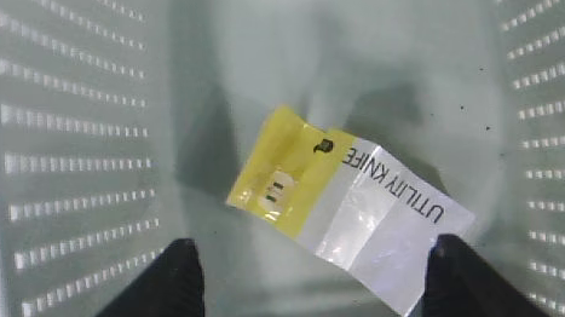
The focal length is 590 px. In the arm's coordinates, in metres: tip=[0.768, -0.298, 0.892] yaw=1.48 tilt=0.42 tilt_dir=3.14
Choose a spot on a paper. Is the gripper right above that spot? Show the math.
Paper: at (349, 207)
Where the gripper would land: (314, 208)
Offset right in the picture ~ 0.011 m
Offset up in the picture ~ 0.001 m
Picture right, in the arm's axes = (cos(yaw), sin(yaw)) = (cos(1.48), sin(1.48)) = (0.091, 0.996)
Picture up, in the arm's axes = (-sin(yaw), cos(yaw)) = (-0.996, 0.091)
Move = offset right * picture right + offset up * picture up = 0.011 * (0.091, 0.996) + 0.001 * (-0.996, 0.091) = (0.000, 0.011) m
New position = tip + move = (0.768, -0.298) + (0.000, 0.011) = (0.768, -0.287) m
Length of the move = sqrt(0.000**2 + 0.011**2) = 0.011 m
Lined up (within 0.02 m)? 0.011 < 0.02, so yes
